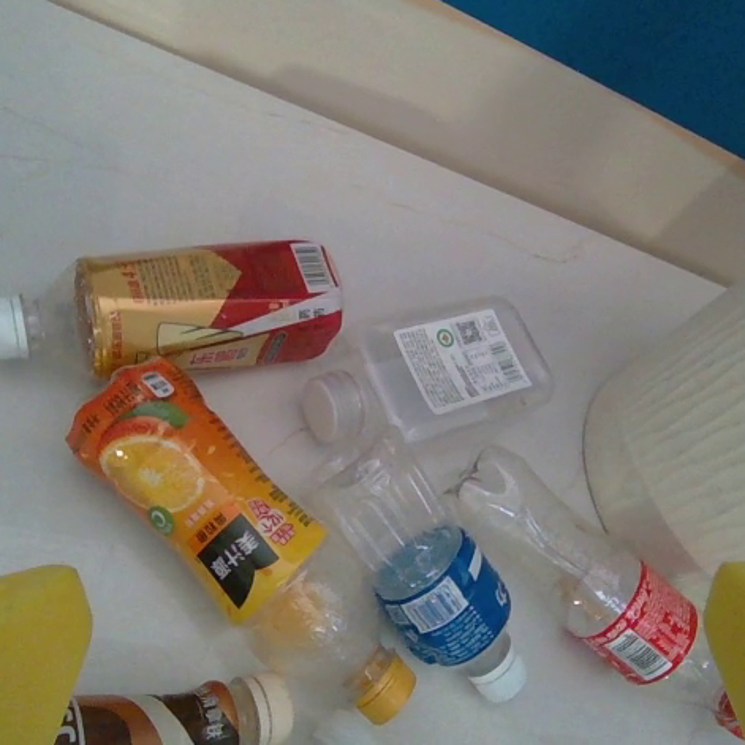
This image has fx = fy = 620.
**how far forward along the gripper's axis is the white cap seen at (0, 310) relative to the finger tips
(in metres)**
0.205 metres

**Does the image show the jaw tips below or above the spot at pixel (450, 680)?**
Above

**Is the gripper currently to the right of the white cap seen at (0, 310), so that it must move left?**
Yes

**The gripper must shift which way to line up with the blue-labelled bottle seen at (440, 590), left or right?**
Right

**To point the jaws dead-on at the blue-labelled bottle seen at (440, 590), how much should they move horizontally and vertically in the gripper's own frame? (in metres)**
Right by 0.024 metres and down by 0.160 metres

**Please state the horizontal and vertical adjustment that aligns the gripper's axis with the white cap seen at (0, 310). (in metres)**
Left by 0.187 metres and down by 0.032 metres

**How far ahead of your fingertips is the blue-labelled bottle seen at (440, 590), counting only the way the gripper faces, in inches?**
6.2 inches

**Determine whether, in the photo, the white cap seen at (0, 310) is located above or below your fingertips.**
Above

